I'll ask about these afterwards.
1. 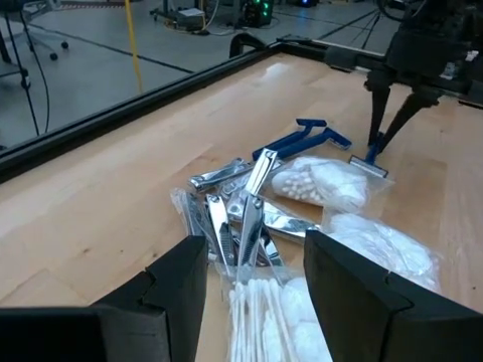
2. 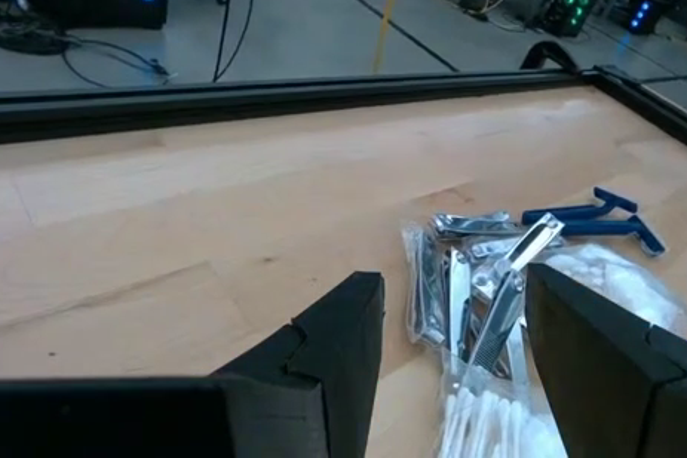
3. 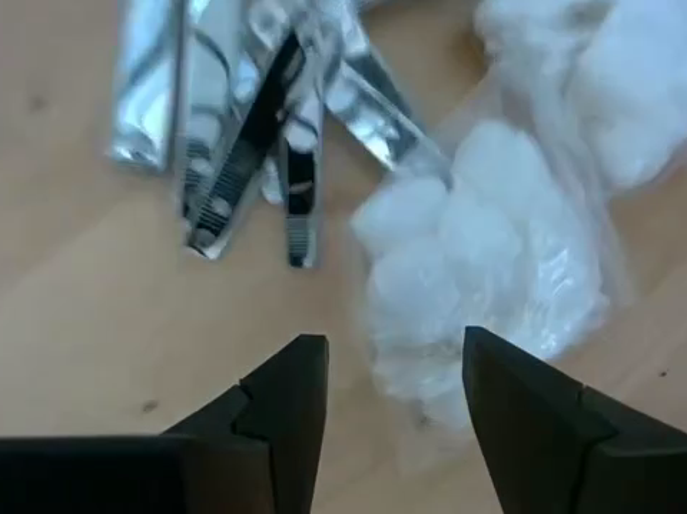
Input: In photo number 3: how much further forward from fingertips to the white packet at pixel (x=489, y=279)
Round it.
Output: Measured along the approach axis, the fingertips are short of the white packet at pixel (x=489, y=279) by 3 centimetres.
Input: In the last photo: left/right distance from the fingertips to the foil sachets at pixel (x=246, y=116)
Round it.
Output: Measured sideways from the fingers, the position of the foil sachets at pixel (x=246, y=116) is 4 centimetres to the left.
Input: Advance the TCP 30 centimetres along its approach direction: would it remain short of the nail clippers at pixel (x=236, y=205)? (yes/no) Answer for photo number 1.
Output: No
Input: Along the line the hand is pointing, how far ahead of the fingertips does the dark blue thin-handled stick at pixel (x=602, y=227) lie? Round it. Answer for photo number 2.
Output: The fingertips would draw level with the dark blue thin-handled stick at pixel (x=602, y=227) after a forward move of 24 centimetres.
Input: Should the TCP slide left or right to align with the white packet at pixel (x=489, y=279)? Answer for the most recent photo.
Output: Measured against the claw, the white packet at pixel (x=489, y=279) lies right.
